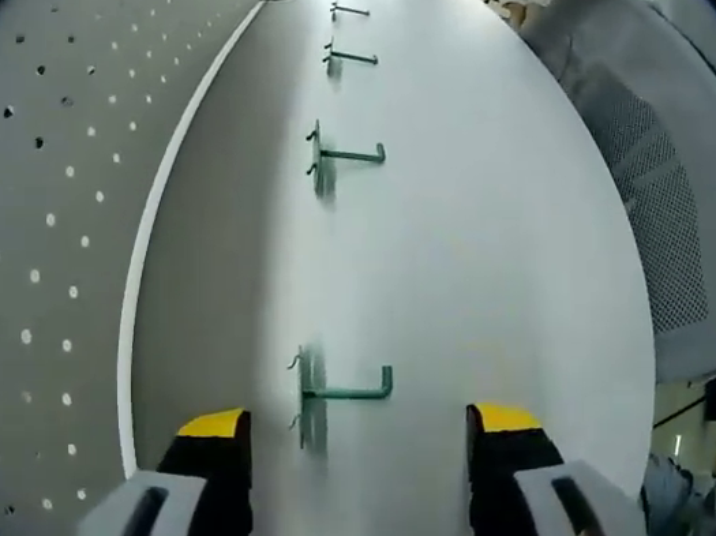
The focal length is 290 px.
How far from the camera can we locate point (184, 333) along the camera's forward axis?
130mm

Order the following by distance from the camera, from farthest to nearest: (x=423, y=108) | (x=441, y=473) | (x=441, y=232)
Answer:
(x=423, y=108), (x=441, y=232), (x=441, y=473)

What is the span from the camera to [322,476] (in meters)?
0.108

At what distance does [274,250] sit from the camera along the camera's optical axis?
0.145 metres

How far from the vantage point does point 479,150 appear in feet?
0.548

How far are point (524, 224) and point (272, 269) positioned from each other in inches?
5.68

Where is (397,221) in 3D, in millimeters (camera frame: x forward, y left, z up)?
(150, -21, 24)

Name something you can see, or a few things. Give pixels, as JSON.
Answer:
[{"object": "perforated mounting plate", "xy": [38, 190]}]

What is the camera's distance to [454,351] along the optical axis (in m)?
0.127

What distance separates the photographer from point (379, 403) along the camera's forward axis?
0.120 meters

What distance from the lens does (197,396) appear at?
0.119 metres

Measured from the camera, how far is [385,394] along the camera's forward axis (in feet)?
0.396

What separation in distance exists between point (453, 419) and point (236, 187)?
173 millimetres

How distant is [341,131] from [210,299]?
128 mm

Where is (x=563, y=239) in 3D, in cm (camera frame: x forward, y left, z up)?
(14.6, -12.8, 1.9)

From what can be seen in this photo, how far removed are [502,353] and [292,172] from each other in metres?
0.152

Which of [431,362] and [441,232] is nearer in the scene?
[431,362]

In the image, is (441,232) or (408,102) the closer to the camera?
(441,232)
